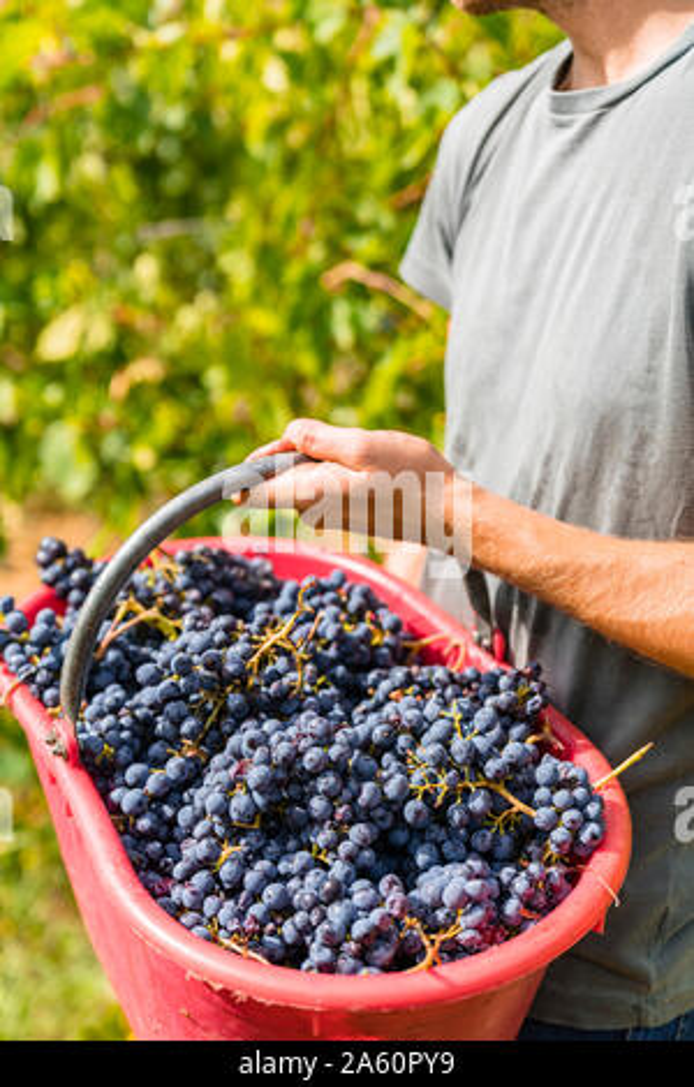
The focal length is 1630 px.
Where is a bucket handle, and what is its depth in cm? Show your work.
Pixel: (142, 551)
Edge pixels: (61, 704), (276, 454)
Size in pixels = √((276 - 61)² + (704 - 454)²) = 330 px
Physical size ≈ 27.0 cm
Depth = focal length · physical size / size in pixels = 1630 · 27.0 / 330 = 133.4 cm
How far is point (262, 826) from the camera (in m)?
1.362
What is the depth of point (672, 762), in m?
1.565
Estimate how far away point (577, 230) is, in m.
1.554
